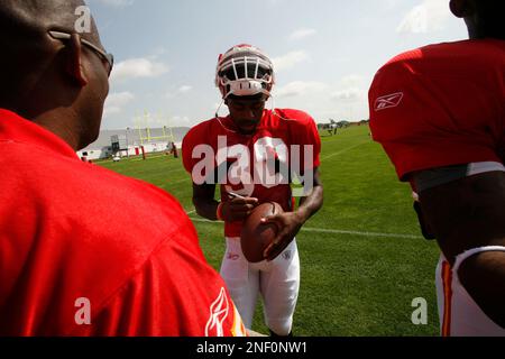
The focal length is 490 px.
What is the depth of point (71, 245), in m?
0.800
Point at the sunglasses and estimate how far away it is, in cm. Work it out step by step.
Location: (89, 45)
Edges: (48, 31), (113, 62)
Size in the image = √((113 - 48)² + (62 - 31)²) = 72 px
True size ≈ 14.2 cm
Depth = focal length · true size / size in the image = 490 · 14.2 / 72 = 96.6 cm
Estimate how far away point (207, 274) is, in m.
0.891
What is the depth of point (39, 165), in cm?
82.1
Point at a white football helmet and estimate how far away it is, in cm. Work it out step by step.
Location: (245, 72)
Edges: (216, 72), (273, 71)
Size in the image = √((273 - 216)² + (72 - 71)²) = 57 px
True size ≈ 21.2 cm
Depth = focal length · true size / size in the image = 490 · 21.2 / 57 = 182.2 cm
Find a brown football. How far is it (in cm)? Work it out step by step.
Location: (258, 231)
Edges: (248, 260), (269, 202)
Size in the image = √((269 - 248)² + (260 - 202)²) = 62 px
True size ≈ 21.0 cm
Depth = focal length · true size / size in the image = 490 · 21.0 / 62 = 166.0 cm
